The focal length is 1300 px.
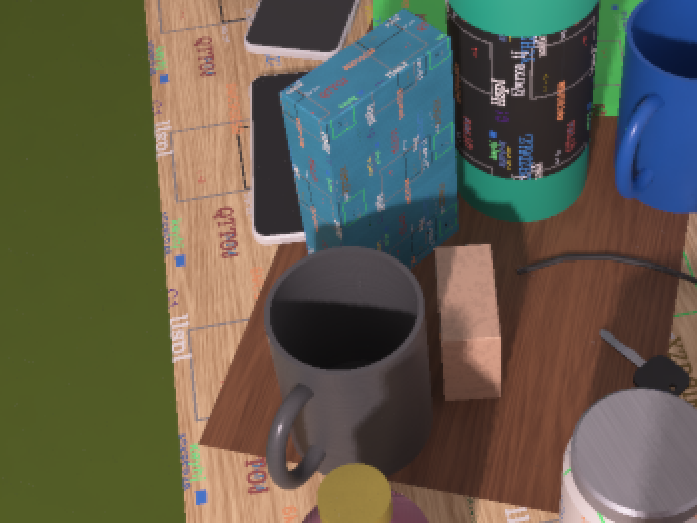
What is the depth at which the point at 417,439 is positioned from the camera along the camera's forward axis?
0.71 m

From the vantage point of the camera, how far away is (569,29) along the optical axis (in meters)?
0.70

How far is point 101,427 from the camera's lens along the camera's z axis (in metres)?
1.52

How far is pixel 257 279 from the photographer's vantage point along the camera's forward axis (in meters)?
0.81

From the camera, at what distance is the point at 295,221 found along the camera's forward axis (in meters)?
0.83

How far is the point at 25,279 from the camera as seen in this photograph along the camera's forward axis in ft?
5.48

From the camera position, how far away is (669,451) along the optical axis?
58.8cm
